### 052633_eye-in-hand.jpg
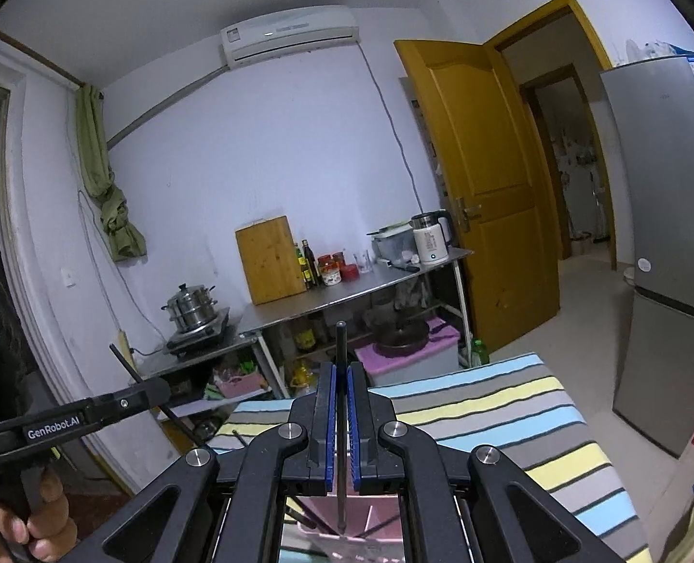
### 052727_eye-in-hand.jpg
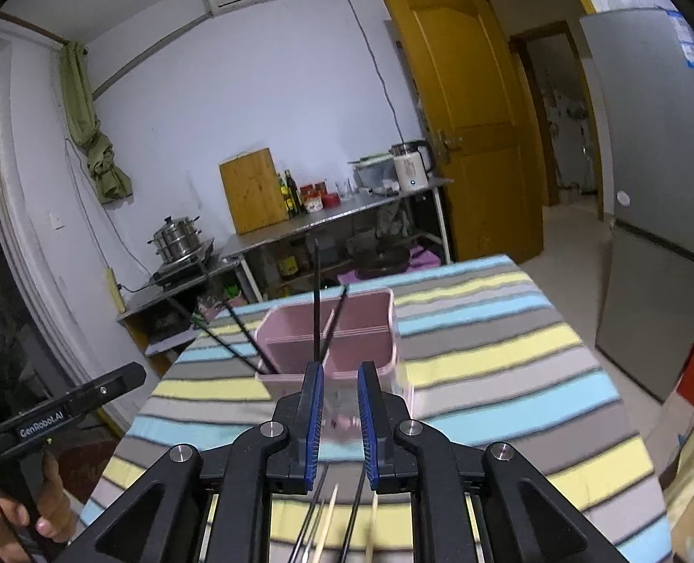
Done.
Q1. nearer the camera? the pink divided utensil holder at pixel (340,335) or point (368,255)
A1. pink divided utensil holder at pixel (340,335)

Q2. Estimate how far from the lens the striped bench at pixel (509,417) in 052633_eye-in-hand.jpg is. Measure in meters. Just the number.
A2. 0.40

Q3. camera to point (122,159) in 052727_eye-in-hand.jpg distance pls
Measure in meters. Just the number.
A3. 1.31

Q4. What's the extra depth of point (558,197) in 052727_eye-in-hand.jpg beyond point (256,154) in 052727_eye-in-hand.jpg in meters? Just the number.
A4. 1.16

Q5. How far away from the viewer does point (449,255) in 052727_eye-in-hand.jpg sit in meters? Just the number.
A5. 1.56

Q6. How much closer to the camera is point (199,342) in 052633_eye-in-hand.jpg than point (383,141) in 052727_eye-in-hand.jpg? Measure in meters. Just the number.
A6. 0.47

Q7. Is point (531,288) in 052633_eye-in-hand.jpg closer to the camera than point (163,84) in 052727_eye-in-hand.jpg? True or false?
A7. False.

